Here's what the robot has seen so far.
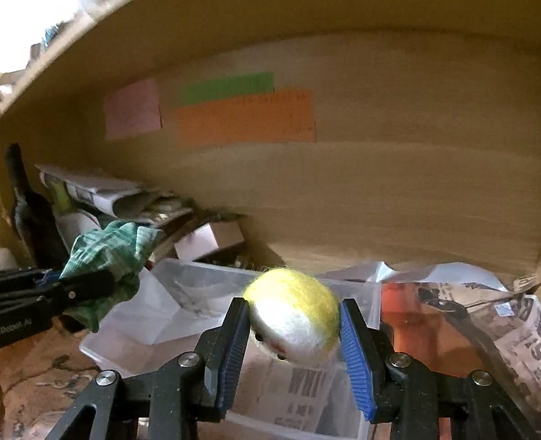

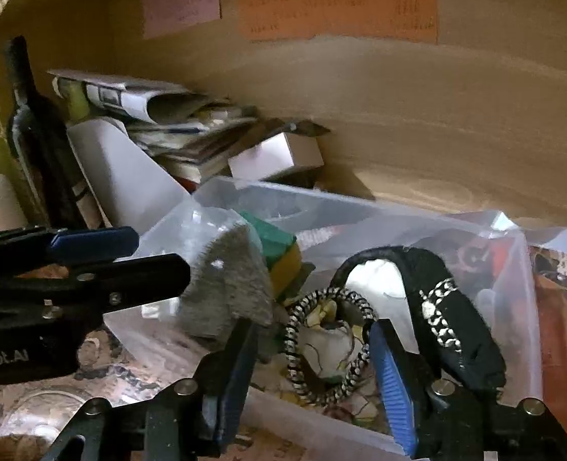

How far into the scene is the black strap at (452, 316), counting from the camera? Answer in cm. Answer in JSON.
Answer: {"result_cm": 10.3}
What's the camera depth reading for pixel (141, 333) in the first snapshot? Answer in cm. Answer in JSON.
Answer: {"result_cm": 30.9}
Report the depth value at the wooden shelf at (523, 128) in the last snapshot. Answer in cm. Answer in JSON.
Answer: {"result_cm": 21.2}
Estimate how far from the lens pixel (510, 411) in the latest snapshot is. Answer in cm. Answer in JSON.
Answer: {"result_cm": 5.9}
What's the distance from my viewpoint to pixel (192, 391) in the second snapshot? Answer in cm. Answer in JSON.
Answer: {"result_cm": 7.5}
